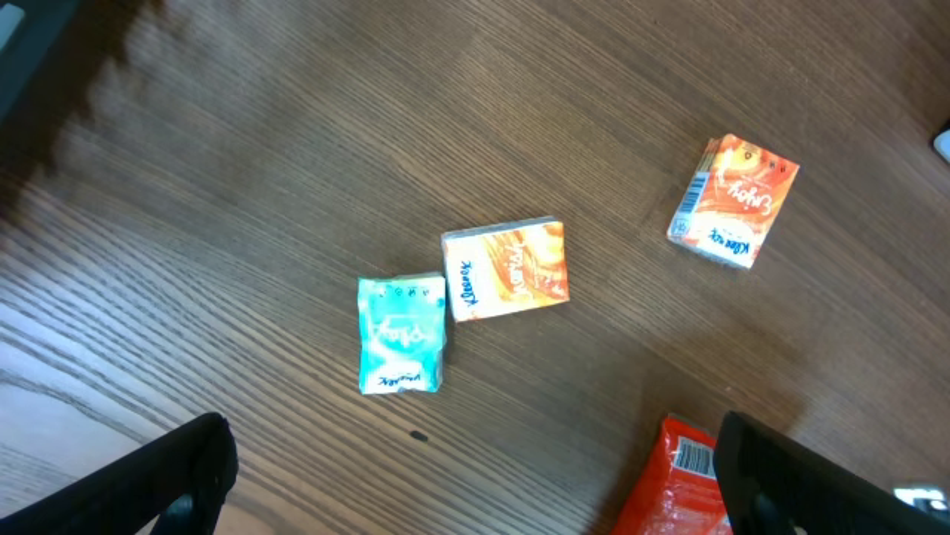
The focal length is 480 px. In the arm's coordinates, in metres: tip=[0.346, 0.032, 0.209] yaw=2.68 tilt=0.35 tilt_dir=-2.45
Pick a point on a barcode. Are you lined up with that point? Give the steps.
Barcode: pixel (693, 454)
Where the gripper would land: (427, 282)
Gap right in the image ≈ 0.182 m
Gap up in the image ≈ -0.125 m
Image right, in the arm's axes = (cos(yaw), sin(yaw)) = (cos(2.68), sin(2.68)) = (-0.895, 0.445)
Image up, in the arm's axes = (-sin(yaw), cos(yaw)) = (-0.445, -0.895)
Move = gap right × image right + gap up × image up = 0.182 × (-0.895, 0.445) + (-0.125) × (-0.445, -0.895) = (-0.107, 0.193) m
Goal = tip + move = (0.346, 0.032) + (-0.107, 0.193) = (0.239, 0.225) m
Distance to move = √((-0.107)² + 0.193²) = 0.221 m
Lined up (within 0.02 m)? 0.221 ≥ 0.02, so no
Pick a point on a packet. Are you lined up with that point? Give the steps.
Packet: pixel (401, 302)
Where the gripper would land: (427, 282)
Gap right in the image ≈ -0.016 m
Gap up in the image ≈ -0.011 m
Image right, in the arm's axes = (cos(yaw), sin(yaw)) = (cos(2.68), sin(2.68)) = (-0.895, 0.445)
Image up, in the arm's axes = (-sin(yaw), cos(yaw)) = (-0.445, -0.895)
Move = gap right × image right + gap up × image up = -0.016 × (-0.895, 0.445) + (-0.011) × (-0.445, -0.895) = (0.019, 0.003) m
Goal = tip + move = (0.346, 0.032) + (0.019, 0.003) = (0.365, 0.035) m
Distance to move = √(0.019² + 0.003²) = 0.019 m
Lined up (within 0.02 m)? 0.019 < 0.02, so yes
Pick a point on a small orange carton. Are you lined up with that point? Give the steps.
Small orange carton: pixel (744, 177)
Where the gripper would land: (427, 282)
Gap right in the image ≈ 0.196 m
Gap up in the image ≈ 0.062 m
Image right, in the arm's axes = (cos(yaw), sin(yaw)) = (cos(2.68), sin(2.68)) = (-0.895, 0.445)
Image up, in the arm's axes = (-sin(yaw), cos(yaw)) = (-0.445, -0.895)
Move = gap right × image right + gap up × image up = 0.196 × (-0.895, 0.445) + 0.062 × (-0.445, -0.895) = (-0.203, 0.032) m
Goal = tip + move = (0.346, 0.032) + (-0.203, 0.032) = (0.143, 0.064) m
Distance to move = √((-0.203)² + 0.032²) = 0.206 m
Lined up (within 0.02 m)? 0.206 ≥ 0.02, so no
